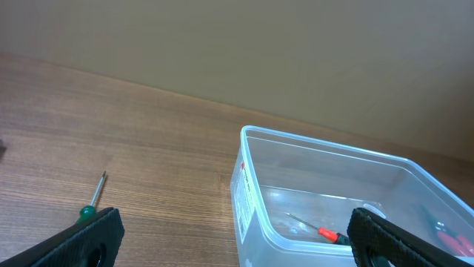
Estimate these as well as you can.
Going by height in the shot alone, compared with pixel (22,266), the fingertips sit higher.
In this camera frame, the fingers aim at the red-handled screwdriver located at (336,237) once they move down.
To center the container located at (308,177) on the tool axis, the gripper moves 4.5 inches to the right and 6.4 inches down.
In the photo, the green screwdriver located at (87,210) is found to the left of the gripper.
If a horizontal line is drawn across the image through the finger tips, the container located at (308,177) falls above it.
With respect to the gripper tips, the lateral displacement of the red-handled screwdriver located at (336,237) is 5.4 inches to the right.
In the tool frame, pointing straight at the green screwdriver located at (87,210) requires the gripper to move down.
